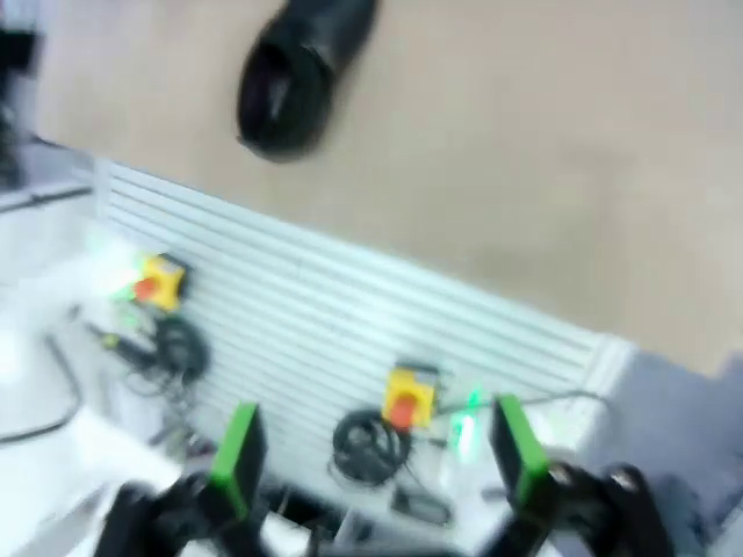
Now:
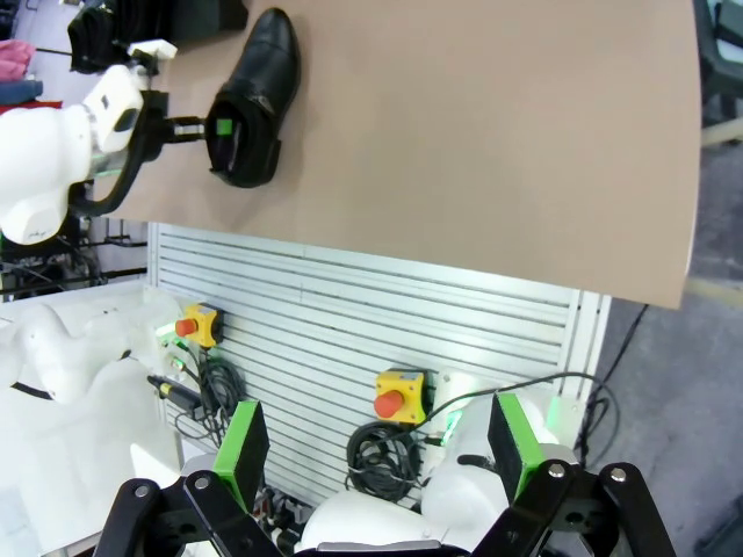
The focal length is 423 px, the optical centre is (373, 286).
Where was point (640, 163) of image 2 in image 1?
[727, 243]
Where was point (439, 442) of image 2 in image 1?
[444, 444]
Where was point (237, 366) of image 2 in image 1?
[203, 329]
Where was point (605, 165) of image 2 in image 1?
[698, 236]
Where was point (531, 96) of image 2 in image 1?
[653, 142]
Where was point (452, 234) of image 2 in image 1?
[529, 266]
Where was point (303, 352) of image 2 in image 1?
[290, 327]
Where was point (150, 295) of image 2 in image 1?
[95, 234]
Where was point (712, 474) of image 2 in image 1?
[639, 450]
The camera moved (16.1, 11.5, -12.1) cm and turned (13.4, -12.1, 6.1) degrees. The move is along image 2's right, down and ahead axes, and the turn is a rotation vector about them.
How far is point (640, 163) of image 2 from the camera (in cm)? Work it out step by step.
Match in image 1: (727, 243)
Lens distortion: too large to triangulate
Estimated depth ≈ 38.8 cm
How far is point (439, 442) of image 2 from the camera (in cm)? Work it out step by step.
Match in image 1: (444, 444)
Lens distortion: too large to triangulate
Estimated depth ≈ 64.6 cm
